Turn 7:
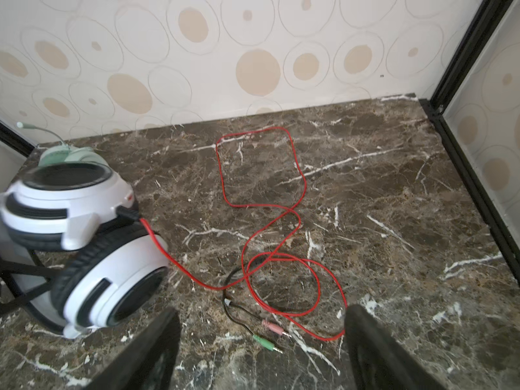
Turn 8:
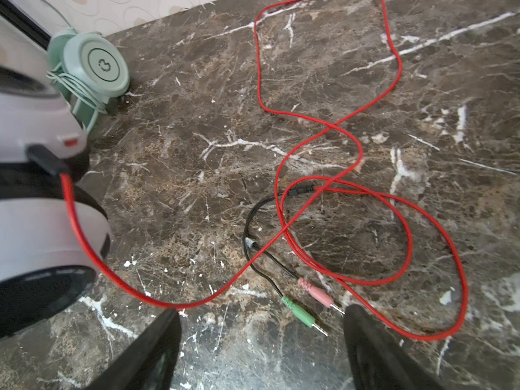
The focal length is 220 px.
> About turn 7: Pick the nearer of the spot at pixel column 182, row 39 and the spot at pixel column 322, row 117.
The spot at pixel column 182, row 39.
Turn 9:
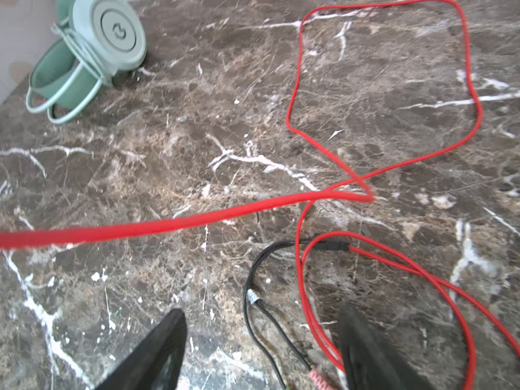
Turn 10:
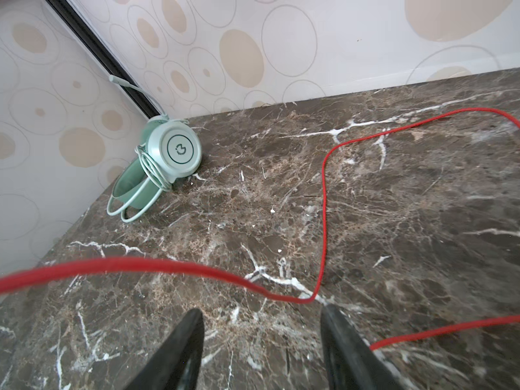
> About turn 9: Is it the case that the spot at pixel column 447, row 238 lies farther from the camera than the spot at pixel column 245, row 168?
Nope.
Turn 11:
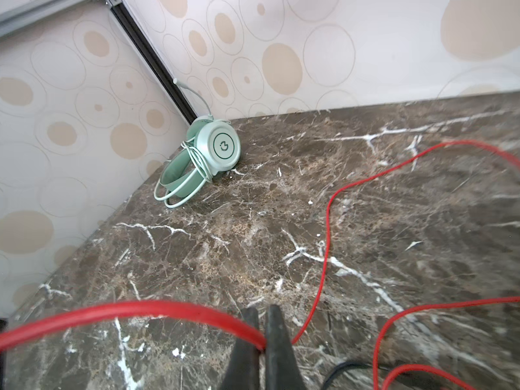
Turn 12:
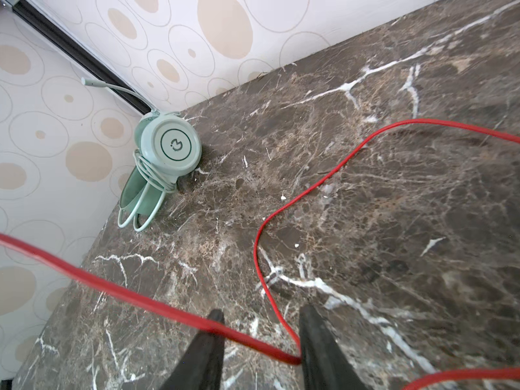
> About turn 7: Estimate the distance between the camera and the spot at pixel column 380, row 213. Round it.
About 39 centimeters.
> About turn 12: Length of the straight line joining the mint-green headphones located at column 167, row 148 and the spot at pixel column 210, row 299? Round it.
About 24 centimeters.
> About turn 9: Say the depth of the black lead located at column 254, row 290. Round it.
About 19 centimeters.
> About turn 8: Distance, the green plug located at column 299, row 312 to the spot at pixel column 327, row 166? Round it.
About 14 centimeters.
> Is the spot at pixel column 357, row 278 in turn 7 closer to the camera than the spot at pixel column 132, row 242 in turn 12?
Yep.
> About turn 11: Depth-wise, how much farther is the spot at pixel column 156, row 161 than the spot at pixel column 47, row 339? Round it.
About 37 centimeters.
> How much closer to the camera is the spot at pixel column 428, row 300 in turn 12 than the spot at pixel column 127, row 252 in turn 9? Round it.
11 centimeters.
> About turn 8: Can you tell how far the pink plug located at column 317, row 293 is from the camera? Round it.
About 20 centimeters.
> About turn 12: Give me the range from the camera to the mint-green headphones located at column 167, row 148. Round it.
About 37 centimeters.
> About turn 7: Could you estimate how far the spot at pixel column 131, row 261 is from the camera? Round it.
About 20 centimeters.
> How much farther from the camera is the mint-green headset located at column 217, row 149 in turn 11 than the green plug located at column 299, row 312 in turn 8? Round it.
25 centimeters.
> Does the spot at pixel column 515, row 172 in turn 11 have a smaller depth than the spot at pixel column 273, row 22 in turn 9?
Yep.
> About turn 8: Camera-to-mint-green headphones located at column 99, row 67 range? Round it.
About 39 centimeters.
